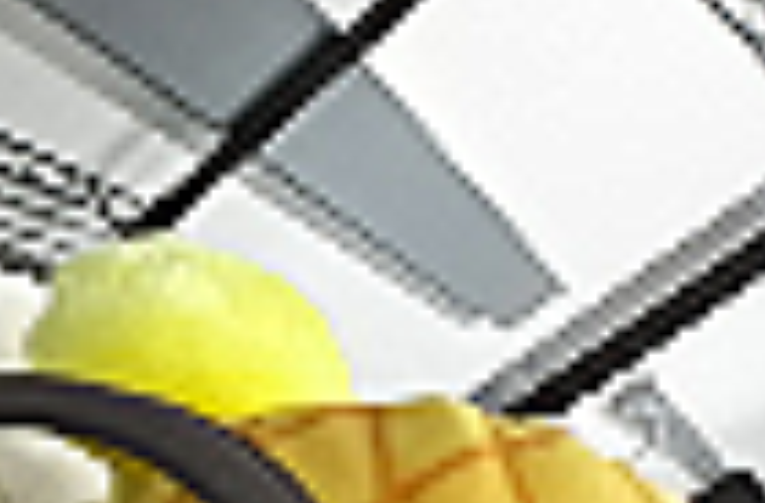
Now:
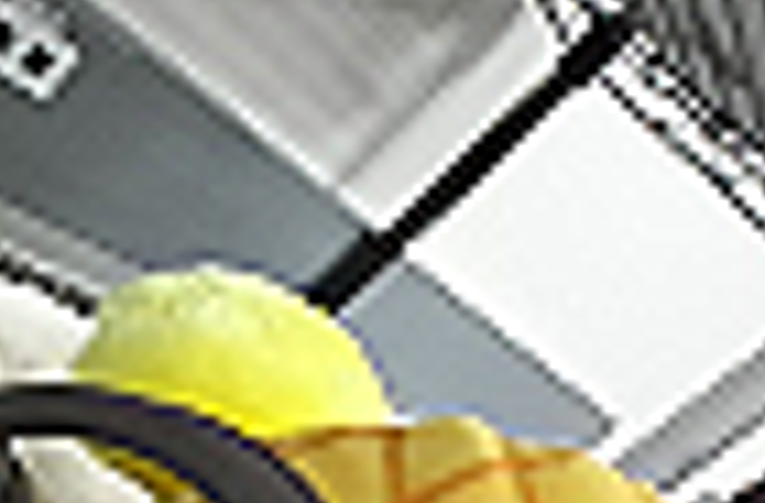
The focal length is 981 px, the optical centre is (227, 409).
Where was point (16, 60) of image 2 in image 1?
out of view
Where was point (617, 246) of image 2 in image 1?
[580, 86]
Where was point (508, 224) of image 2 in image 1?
[473, 45]
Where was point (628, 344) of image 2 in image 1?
[581, 201]
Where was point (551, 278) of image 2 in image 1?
[512, 115]
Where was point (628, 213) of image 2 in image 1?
[594, 49]
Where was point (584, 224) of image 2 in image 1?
[549, 56]
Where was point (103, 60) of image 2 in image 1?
out of view
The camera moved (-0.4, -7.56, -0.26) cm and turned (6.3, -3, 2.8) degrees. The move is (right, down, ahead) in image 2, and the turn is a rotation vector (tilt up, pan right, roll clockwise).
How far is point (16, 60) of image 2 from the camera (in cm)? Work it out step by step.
In image 1: out of view, so can't triangulate
Depth ≈ 51.9 cm
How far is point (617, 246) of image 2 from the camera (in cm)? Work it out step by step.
In image 1: (580, 86)
Lens distortion: small
Corrected for the turn = (580, 86) rotated by (-6.3, 3, -2.8) degrees = (614, 179)
Parallax in y = 179 - 246 = -67 px
Pixels from centre = 179 - 409 = -230 px
Depth = (focal length × move down - pixels from centre × move ahead) / parallax = (981 × (-7.56) - (-230) × (-0.26)) / (-67) = (-7416.36 - 59.8) / (-67) = -7476.16 / (-67) = 111.6 cm
